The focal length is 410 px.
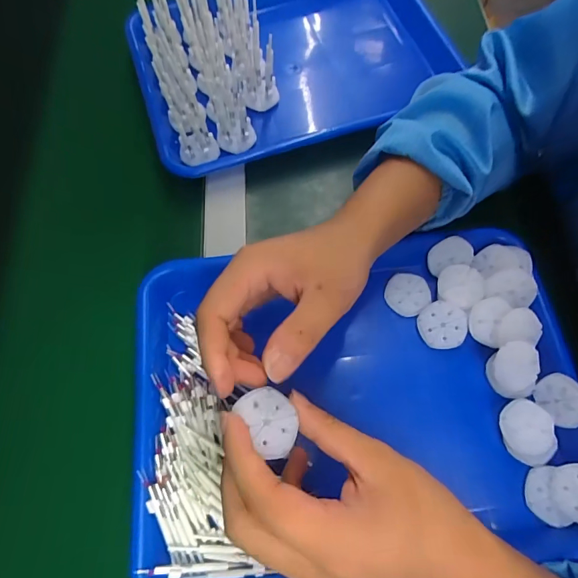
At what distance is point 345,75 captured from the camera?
1.535 ft

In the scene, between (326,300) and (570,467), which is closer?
(326,300)

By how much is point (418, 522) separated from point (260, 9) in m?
0.543

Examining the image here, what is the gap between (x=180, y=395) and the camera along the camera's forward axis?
31.4cm

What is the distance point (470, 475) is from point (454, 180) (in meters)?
0.226

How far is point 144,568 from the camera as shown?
26.3 centimetres

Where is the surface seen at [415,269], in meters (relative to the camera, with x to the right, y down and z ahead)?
(0.112, -0.017, 0.362)

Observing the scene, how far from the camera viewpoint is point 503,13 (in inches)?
61.39

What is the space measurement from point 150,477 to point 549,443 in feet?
0.948

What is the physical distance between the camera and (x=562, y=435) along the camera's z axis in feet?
0.992

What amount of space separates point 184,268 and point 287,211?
116mm

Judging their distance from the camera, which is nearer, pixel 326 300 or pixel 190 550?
pixel 326 300

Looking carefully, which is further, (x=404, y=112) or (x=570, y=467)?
(x=404, y=112)

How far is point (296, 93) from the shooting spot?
45.2 centimetres

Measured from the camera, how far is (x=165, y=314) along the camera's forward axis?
35.0 cm

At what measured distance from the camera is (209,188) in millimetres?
412

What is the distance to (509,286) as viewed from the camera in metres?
0.331

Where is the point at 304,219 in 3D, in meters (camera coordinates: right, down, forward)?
(0.015, -0.068, 0.395)

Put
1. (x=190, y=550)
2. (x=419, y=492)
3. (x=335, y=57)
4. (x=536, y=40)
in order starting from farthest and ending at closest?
(x=335, y=57) → (x=536, y=40) → (x=190, y=550) → (x=419, y=492)

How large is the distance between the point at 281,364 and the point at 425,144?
19.8 cm

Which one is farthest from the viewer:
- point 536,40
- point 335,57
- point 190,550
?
point 335,57

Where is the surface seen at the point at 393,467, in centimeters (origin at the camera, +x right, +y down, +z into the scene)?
(5.7, 9.7, 22.2)

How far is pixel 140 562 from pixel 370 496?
165mm
